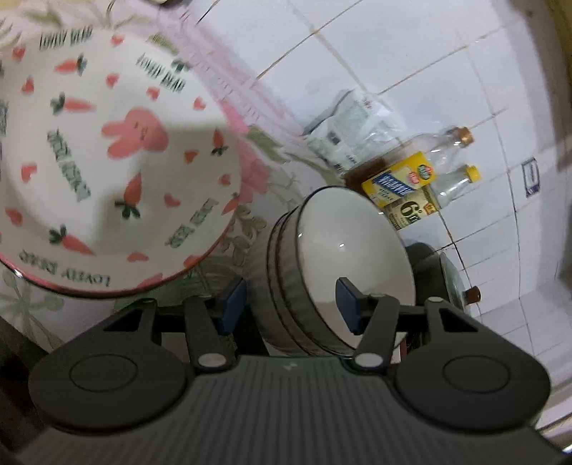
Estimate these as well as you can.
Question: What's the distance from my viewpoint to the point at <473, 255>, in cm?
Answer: 64.0

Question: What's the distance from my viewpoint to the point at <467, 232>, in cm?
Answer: 58.1

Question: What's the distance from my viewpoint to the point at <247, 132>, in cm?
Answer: 30.9

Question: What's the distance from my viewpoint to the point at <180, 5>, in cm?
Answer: 30.0

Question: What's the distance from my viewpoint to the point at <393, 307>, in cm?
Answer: 9.0

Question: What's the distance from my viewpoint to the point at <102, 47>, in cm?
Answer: 13.2

